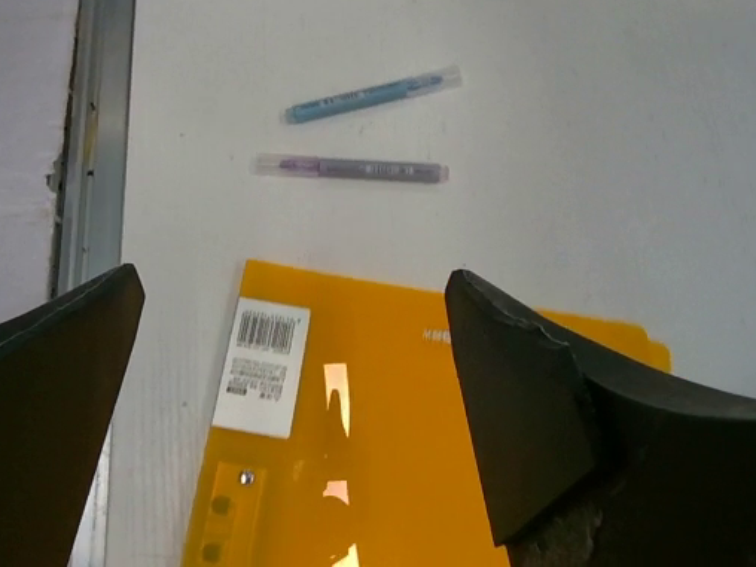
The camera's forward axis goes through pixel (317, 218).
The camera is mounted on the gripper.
quick one: x, y, z of the white barcode label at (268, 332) from the camera in m? axes x right, y down, z forward. -0.027, 0.064, 0.328
